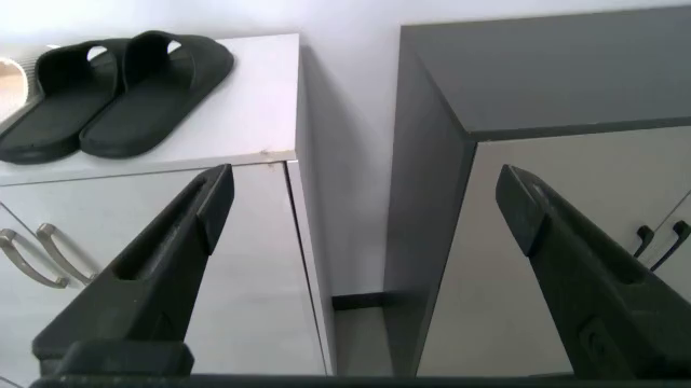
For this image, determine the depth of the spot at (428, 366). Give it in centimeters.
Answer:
Depth: 60.6 cm.
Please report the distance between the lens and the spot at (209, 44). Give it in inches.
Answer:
16.2 in from the camera.
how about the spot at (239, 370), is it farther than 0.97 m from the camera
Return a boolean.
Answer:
False
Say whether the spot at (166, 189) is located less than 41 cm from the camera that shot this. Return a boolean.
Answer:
True
